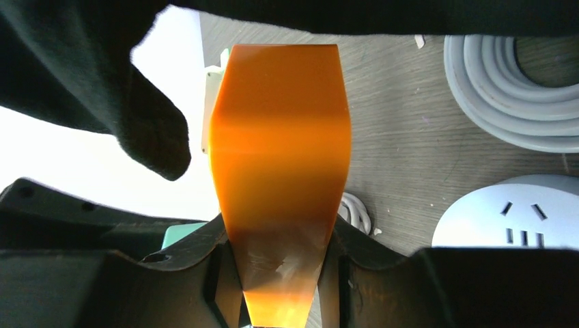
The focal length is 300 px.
What's the length of the vector from the surface at <140, 195> to the surface at <37, 275>? Straight line: 84.7 centimetres.
How far apart, point to point, are the surface at <156, 144> and the surface at <313, 246>? That's roughly 5.9 centimetres.
In the actual world, the surface at <90, 170> is how far from the surface at <124, 91>? They're about 80.4 centimetres apart.
How far into the scene is the surface at <124, 91>, counting from the camera? Around 7.2 centimetres.
